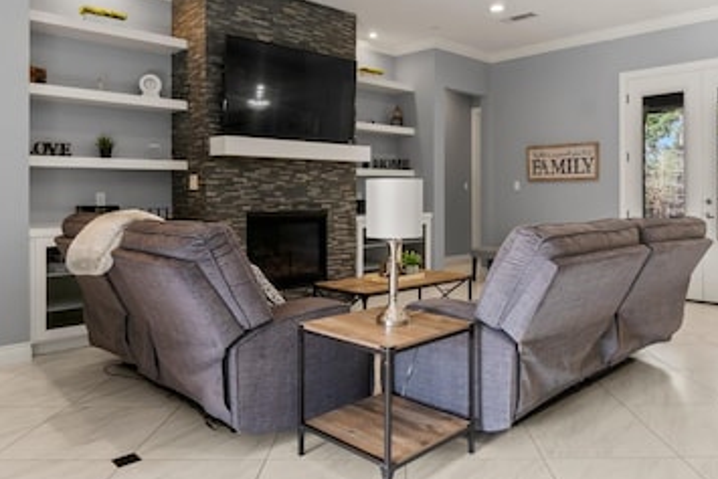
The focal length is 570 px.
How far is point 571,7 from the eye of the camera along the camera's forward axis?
525 cm

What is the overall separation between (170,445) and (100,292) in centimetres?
108

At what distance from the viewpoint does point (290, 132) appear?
528 centimetres

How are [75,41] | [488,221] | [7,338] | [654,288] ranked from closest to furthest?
1. [654,288]
2. [7,338]
3. [75,41]
4. [488,221]

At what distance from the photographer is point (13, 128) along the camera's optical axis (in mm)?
3786

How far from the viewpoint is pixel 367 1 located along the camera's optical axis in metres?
5.30

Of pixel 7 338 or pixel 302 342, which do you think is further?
pixel 7 338

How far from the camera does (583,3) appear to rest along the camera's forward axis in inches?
202

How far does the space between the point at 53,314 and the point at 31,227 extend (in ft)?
2.21

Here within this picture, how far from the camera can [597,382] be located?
3.28 meters

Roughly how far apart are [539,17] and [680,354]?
11.7 ft

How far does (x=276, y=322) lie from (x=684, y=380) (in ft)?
7.94

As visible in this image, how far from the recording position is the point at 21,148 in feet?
12.6

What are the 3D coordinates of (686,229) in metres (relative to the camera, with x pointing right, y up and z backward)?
(1.88, 0.06, -3.13)

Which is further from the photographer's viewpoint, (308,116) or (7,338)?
(308,116)

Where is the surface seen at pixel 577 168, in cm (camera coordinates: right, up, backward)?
(251, 82, -632)

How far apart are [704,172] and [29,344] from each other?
228 inches

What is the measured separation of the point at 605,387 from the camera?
3.21 metres

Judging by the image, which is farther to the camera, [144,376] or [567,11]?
[567,11]

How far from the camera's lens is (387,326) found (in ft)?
7.71

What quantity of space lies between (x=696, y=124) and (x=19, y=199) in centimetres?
574

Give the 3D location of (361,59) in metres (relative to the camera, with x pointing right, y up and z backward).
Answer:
(0.05, 2.25, -6.97)

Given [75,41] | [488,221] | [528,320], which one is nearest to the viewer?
[528,320]
